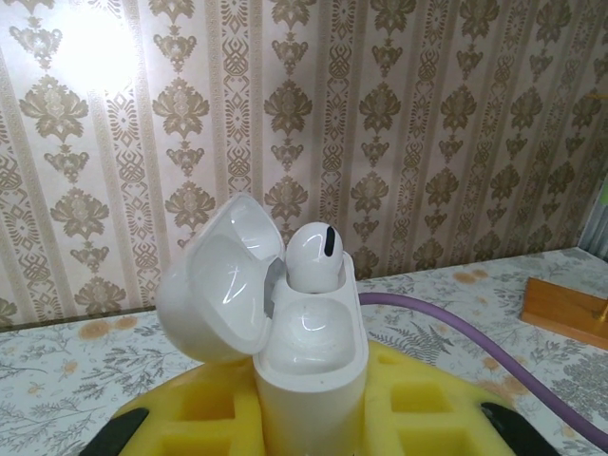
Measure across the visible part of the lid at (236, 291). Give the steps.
Physical size ≈ 2.1 cm
Opposite edges: (185, 248), (270, 319)
Apparent size = √((270 - 185)² + (319 - 248)²) = 111 px
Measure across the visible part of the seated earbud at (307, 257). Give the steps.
Physical size ≈ 1.4 cm
Opposite edges: (285, 257), (342, 257)
Apparent size = 342 - 285 = 57 px
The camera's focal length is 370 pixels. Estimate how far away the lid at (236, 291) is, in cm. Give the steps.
Depth = focal length · physical size / apparent size = 370 · 2.1 / 111 = 7.0 cm
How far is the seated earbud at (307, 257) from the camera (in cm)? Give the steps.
Depth = focal length · physical size / apparent size = 370 · 1.4 / 57 = 9.1 cm
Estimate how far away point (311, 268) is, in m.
0.09
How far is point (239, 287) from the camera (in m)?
0.07
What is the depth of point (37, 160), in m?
0.45
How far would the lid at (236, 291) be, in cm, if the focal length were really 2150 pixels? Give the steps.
Depth = focal length · physical size / apparent size = 2150 · 2.1 / 111 = 40.7 cm
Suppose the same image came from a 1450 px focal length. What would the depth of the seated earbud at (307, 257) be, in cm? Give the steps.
Depth = focal length · physical size / apparent size = 1450 · 1.4 / 57 = 35.6 cm
